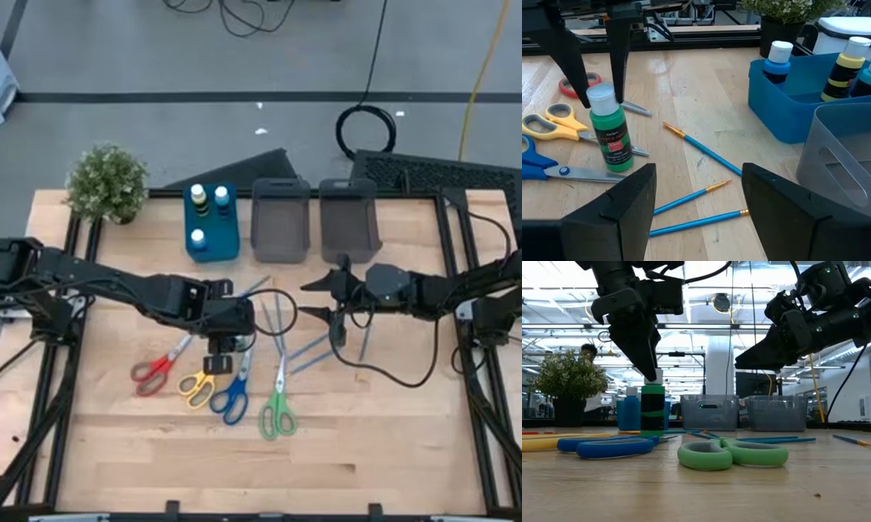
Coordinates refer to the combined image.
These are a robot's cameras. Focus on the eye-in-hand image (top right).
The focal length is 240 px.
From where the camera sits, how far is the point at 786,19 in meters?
0.448

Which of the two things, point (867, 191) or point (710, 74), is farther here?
point (710, 74)

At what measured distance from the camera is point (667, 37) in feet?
1.819

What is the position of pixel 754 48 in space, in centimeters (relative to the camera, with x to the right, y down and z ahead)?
(13.9, -20.2, 59.1)

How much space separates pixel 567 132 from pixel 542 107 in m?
0.100

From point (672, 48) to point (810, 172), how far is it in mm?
428

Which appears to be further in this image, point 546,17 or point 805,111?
point 805,111

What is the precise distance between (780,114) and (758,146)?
49mm

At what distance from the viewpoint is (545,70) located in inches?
17.56

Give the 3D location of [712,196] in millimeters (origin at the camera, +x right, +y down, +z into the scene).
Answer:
(16, 69, 247)

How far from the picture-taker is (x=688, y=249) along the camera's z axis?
0.203m

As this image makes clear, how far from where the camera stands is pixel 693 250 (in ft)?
0.663

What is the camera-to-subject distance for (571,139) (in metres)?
0.297

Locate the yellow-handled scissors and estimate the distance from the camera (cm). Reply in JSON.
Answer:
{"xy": [558, 121], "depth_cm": 30.9}

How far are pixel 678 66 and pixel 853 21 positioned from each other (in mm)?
1778

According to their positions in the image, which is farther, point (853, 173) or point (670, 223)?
point (670, 223)

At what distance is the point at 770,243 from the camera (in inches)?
3.27

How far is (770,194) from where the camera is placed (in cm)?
8.2
